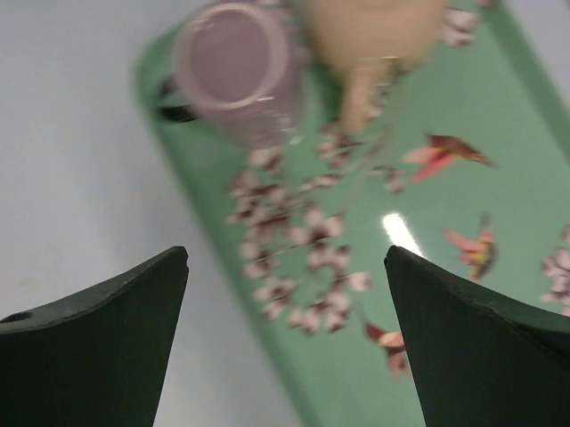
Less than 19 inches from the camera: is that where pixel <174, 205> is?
Yes.
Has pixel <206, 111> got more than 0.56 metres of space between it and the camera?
No.
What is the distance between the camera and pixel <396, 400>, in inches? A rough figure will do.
12 inches.
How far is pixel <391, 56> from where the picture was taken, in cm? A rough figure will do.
Its depth is about 23 centimetres.
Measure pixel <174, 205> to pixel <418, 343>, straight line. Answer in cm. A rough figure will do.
My estimate is 25 centimetres.
